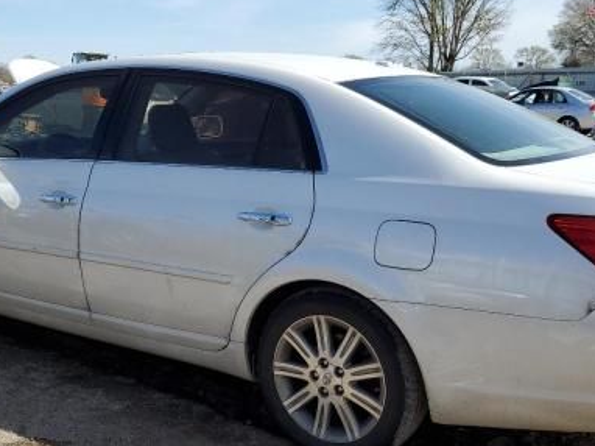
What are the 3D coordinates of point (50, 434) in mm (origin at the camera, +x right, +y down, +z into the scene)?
(-1078, 920, 3597)

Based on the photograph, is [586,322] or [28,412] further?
[28,412]

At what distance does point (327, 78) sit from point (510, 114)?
2.99 feet

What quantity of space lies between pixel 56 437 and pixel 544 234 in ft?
7.20

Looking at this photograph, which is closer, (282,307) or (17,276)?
(282,307)

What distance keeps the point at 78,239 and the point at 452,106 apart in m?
1.81

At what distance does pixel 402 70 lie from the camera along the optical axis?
4.08m

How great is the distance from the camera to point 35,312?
14.0 ft

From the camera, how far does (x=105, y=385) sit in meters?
4.15

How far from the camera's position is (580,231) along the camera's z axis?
2.80 m

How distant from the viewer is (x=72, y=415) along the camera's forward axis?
149 inches

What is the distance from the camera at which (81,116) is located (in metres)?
4.17

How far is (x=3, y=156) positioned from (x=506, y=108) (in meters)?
2.58

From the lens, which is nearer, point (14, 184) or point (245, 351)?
point (245, 351)

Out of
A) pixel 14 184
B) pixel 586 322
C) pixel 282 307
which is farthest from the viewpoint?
pixel 14 184

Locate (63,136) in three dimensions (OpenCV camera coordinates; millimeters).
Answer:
(-1172, -431, 4210)

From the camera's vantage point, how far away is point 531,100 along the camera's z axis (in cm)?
2420

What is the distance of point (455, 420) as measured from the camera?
311 cm

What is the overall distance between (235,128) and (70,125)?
1024mm

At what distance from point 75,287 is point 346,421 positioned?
1.52 metres

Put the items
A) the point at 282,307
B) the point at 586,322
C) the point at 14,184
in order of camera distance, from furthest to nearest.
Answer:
the point at 14,184 → the point at 282,307 → the point at 586,322

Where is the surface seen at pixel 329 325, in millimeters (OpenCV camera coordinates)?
(126, 403, 3297)

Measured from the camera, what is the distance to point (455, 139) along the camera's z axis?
325cm
